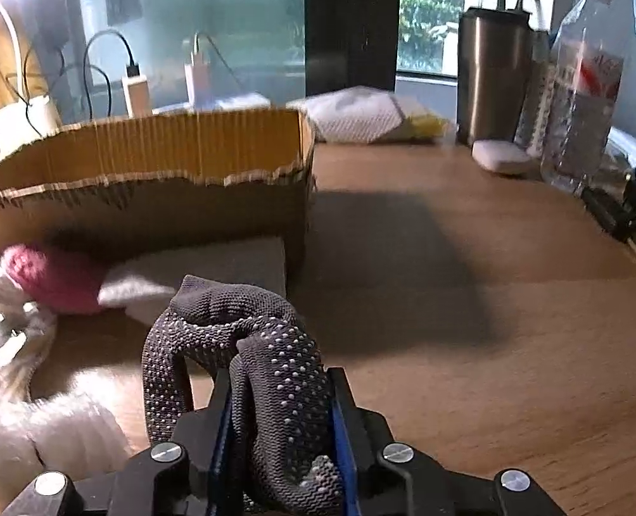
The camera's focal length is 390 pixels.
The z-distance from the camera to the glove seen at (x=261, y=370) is 10.4cm.
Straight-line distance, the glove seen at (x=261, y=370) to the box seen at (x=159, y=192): 13.2cm.
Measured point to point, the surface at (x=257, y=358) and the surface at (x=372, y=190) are 24.7cm apart.
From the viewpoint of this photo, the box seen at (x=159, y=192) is 19.5cm away.
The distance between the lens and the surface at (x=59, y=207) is 19.4cm.
